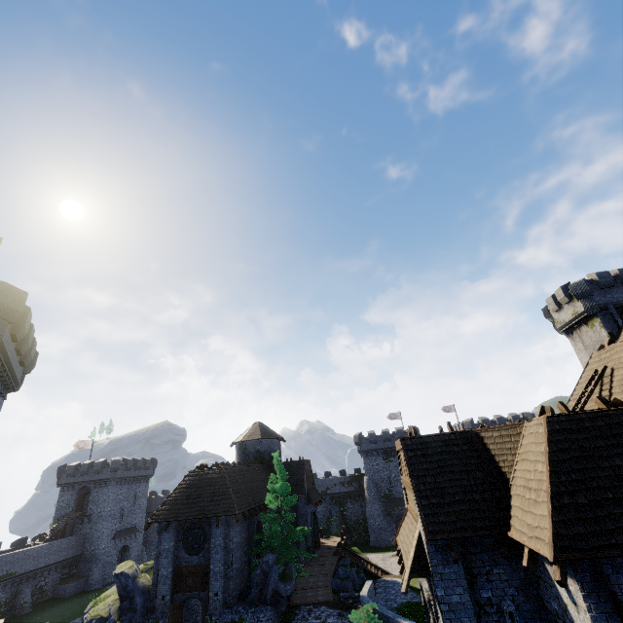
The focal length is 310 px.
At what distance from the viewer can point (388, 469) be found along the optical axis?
5500 centimetres

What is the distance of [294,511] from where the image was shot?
107 feet

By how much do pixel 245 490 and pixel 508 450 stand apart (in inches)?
864

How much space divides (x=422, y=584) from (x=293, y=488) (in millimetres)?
23677

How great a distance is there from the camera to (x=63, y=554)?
45062 millimetres

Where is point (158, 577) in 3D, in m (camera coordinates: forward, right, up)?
(21.78, -10.72, -18.62)

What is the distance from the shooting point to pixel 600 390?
567 inches

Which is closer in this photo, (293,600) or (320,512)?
(293,600)

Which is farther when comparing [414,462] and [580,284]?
[580,284]

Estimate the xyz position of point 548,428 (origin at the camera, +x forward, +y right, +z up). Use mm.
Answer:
(10000, 7609, -3766)

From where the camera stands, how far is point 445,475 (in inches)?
466

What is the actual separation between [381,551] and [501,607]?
46.4m

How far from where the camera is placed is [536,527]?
8461mm

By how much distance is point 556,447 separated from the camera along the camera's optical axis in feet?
31.0

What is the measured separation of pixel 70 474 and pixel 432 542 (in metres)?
64.5

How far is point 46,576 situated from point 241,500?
1652 inches

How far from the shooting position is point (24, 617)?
37344 mm

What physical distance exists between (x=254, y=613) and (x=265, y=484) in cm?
1159

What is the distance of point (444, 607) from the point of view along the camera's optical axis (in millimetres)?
9734

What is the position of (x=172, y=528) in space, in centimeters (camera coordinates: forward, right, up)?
(2291, -1020, -1593)

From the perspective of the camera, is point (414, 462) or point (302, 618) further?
point (302, 618)

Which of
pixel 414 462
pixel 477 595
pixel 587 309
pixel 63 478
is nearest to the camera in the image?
pixel 477 595

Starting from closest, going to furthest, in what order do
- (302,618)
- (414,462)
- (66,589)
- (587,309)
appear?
(414,462) → (302,618) → (587,309) → (66,589)
